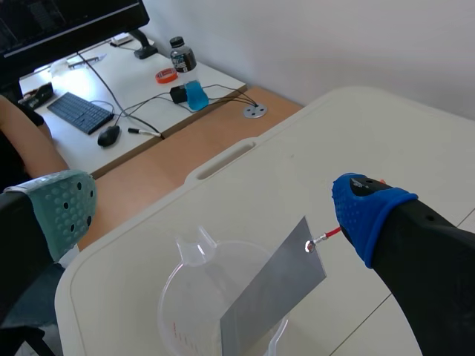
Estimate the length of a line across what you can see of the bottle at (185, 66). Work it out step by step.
Actual size: about 22.5 cm
Opposite edges: (176, 37), (200, 109)
Size in pixels = sqrt((200 - 176)^2 + (109 - 37)^2) = 76 px
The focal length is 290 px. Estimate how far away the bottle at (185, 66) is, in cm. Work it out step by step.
Depth = focal length * actual size / size in pixels = 290 * 22.5 / 76 = 85.9 cm
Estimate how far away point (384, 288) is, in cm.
26.3
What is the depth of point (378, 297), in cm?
25.9
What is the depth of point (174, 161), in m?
0.816
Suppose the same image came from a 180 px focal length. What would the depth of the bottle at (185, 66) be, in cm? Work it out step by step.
Depth = focal length * actual size / size in pixels = 180 * 22.5 / 76 = 53.3 cm
